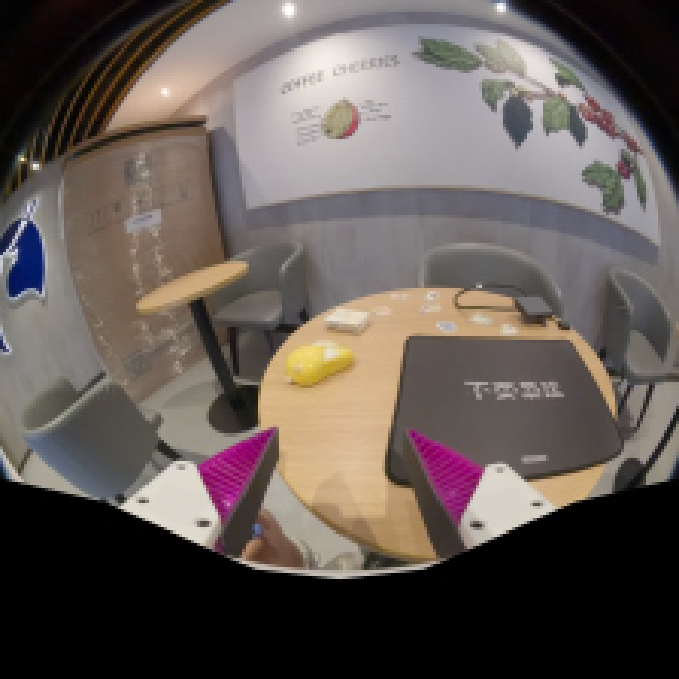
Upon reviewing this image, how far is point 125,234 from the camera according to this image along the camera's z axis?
1190 mm

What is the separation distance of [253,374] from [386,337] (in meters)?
1.526

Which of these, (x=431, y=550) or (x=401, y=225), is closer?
(x=431, y=550)

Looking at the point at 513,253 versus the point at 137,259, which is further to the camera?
the point at 137,259

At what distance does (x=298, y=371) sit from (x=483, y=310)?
0.368m

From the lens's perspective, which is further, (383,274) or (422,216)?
(383,274)

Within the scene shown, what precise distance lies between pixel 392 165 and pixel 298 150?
593mm

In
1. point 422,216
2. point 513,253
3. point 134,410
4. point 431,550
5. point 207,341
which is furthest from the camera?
point 422,216

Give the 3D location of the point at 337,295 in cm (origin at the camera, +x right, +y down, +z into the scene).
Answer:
(-1.4, -29.3, 178.9)

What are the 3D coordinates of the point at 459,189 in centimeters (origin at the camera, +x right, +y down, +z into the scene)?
(60.7, -76.0, 109.5)

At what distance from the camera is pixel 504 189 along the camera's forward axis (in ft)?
3.192

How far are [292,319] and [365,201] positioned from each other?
32.22 inches

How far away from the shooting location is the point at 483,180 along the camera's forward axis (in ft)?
3.290

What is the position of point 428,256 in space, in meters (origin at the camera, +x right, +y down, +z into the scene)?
(0.379, -0.352, 1.053)

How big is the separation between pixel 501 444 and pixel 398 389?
0.137m

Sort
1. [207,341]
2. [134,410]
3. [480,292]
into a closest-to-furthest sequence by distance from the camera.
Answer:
[480,292], [134,410], [207,341]

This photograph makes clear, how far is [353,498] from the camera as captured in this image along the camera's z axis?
195 millimetres

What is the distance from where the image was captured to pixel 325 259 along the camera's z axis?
1682 millimetres

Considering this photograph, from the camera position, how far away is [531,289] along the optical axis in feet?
2.990

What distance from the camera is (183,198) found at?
1.476 metres

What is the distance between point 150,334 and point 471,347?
198.7 cm

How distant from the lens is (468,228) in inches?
47.42

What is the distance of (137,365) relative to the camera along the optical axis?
1511 millimetres
